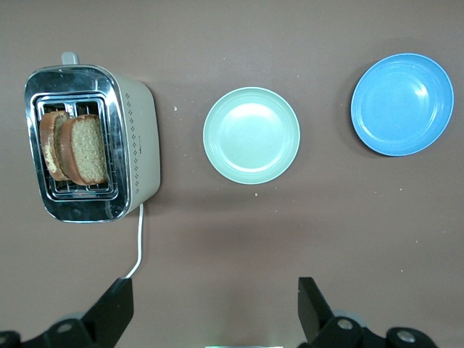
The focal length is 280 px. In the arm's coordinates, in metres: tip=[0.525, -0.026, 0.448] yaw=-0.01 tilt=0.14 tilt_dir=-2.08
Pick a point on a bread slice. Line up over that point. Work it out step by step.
Bread slice: at (83, 150)
Going straight down, the gripper lands at: (243, 162)
Error right in the picture ≈ -0.230 m
Error up in the picture ≈ 0.053 m
Picture right, in the arm's axes = (cos(yaw), sin(yaw)) = (cos(-0.01), sin(-0.01)) = (1.000, -0.010)
Picture up, in the arm's axes = (-sin(yaw), cos(yaw)) = (0.010, 1.000)
Move = error right × picture right + error up × picture up = -0.230 × (1.000, -0.010) + 0.053 × (0.010, 1.000) = (-0.229, 0.055) m
Goal = tip + move = (0.525, -0.026) + (-0.229, 0.055) = (0.296, 0.029) m
Distance to move = √((-0.229)² + 0.055²) = 0.236 m
Lined up before moving (within 0.02 m)? 0.236 ≥ 0.02, so no
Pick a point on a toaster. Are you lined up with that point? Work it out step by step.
Toaster: at (73, 87)
Going straight down, the gripper lands at: (243, 162)
Error right in the picture ≈ -0.248 m
Error up in the picture ≈ 0.145 m
Picture right, in the arm's axes = (cos(yaw), sin(yaw)) = (cos(-0.01), sin(-0.01)) = (1.000, -0.010)
Picture up, in the arm's axes = (-sin(yaw), cos(yaw)) = (0.010, 1.000)
Move = error right × picture right + error up × picture up = -0.248 × (1.000, -0.010) + 0.145 × (0.010, 1.000) = (-0.247, 0.147) m
Goal = tip + move = (0.525, -0.026) + (-0.247, 0.147) = (0.278, 0.121) m
Distance to move = √((-0.247)² + 0.147²) = 0.287 m
Lined up (within 0.02 m)? 0.287 ≥ 0.02, so no
